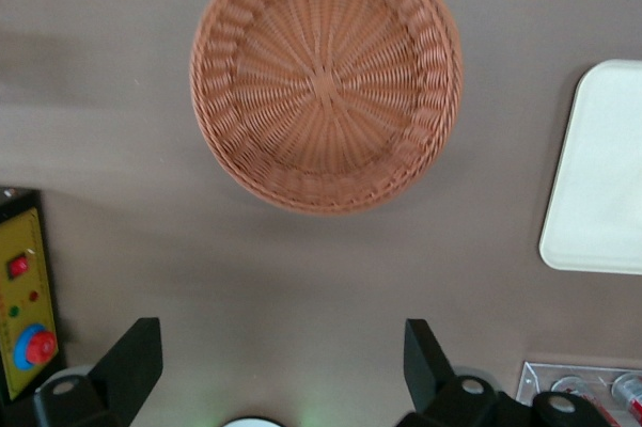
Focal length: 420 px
The displacement from the fingertips to the basket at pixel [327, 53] in the end-effector frame is 2.6 cm to the right, 15.7 cm up and 34.0 cm forward.
